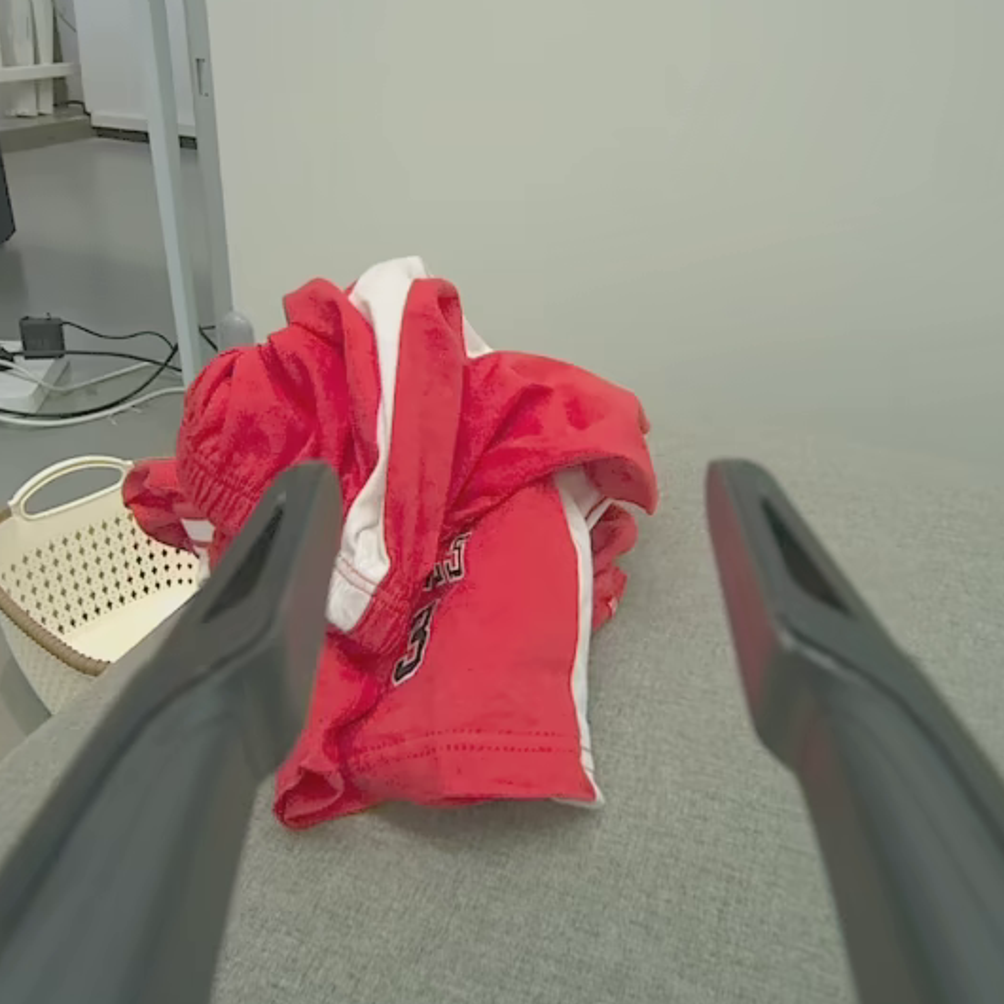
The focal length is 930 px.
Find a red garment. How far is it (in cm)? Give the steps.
Location: (480, 440)
Edge pixels: (372, 270), (414, 799)
Size in pixels = √((414 - 372)² + (799 - 270)²) = 531 px
Real size ≈ 16.4 cm
Distance = focal length × real size / size in pixels = 930 × 16.4 / 531 = 28.7 cm
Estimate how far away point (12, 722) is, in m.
0.80
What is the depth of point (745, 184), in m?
0.79
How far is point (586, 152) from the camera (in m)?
0.82
